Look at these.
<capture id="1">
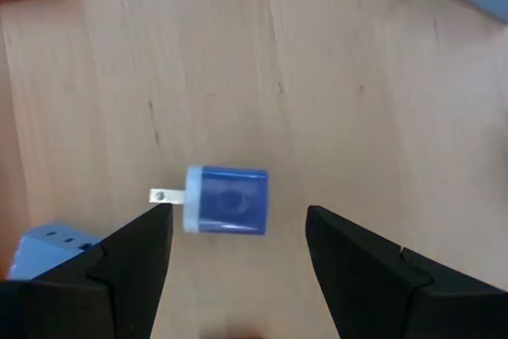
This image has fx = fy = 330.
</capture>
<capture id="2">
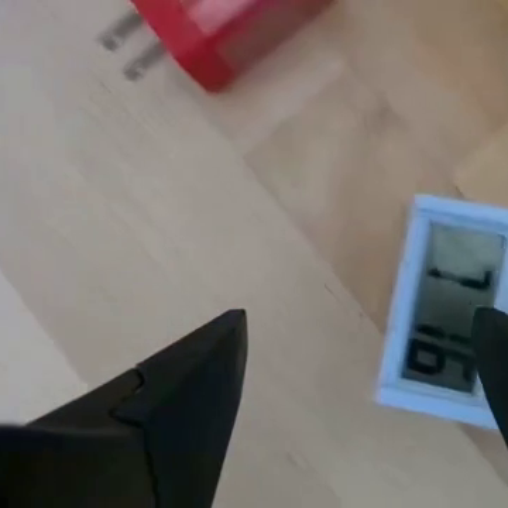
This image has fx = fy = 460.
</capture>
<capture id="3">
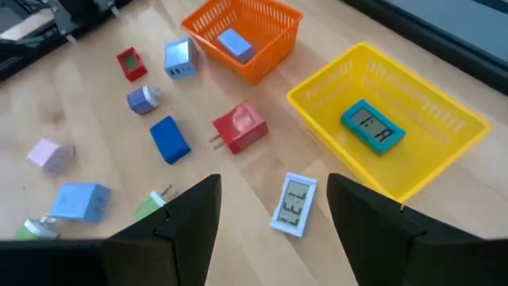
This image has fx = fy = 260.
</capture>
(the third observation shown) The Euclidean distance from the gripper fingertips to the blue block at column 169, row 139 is 27 cm.
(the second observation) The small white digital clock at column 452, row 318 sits 13 cm from the camera.
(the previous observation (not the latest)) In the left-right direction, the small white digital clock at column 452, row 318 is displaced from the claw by 3 cm to the right.
